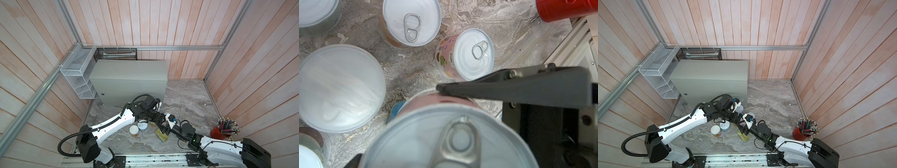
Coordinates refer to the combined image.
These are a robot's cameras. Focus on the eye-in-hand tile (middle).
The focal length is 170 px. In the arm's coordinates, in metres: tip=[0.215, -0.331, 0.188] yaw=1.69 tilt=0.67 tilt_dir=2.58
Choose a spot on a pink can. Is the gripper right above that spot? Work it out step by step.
Pink can: pixel (445, 157)
Where the gripper would land: (437, 162)
Offset right in the image ≈ -0.011 m, after correcting for the viewing angle (in raw pixels, the point is right of the landing spot)
Offset up in the image ≈ 0.016 m
Image right, in the arm's axes = (cos(yaw), sin(yaw)) = (cos(1.69), sin(1.69)) = (-0.119, 0.993)
Image up, in the arm's axes = (-sin(yaw), cos(yaw)) = (-0.993, -0.119)
Move = offset right × image right + offset up × image up = -0.011 × (-0.119, 0.993) + 0.016 × (-0.993, -0.119) = (-0.015, -0.013) m
Target = tip + move = (0.215, -0.331) + (-0.015, -0.013) = (0.200, -0.344) m
Length of the move = √((-0.015)² + (-0.013)²) = 0.01985 m
Lined up (within 0.02 m)? 0.01985 < 0.02, so yes
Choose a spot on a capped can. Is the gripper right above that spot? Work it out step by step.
Capped can: pixel (337, 86)
Where the gripper would land: (437, 162)
Offset right in the image ≈ -0.054 m
Offset up in the image ≈ 0.034 m
Image right, in the arm's axes = (cos(yaw), sin(yaw)) = (cos(1.69), sin(1.69)) = (-0.119, 0.993)
Image up, in the arm's axes = (-sin(yaw), cos(yaw)) = (-0.993, -0.119)
Move = offset right × image right + offset up × image up = -0.054 × (-0.119, 0.993) + 0.034 × (-0.993, -0.119) = (-0.027, -0.058) m
Target = tip + move = (0.215, -0.331) + (-0.027, -0.058) = (0.188, -0.389) m
Length of the move = √((-0.027)² + (-0.058)²) = 0.064 m
Lined up (within 0.02 m)? 0.064 ≥ 0.02, so no
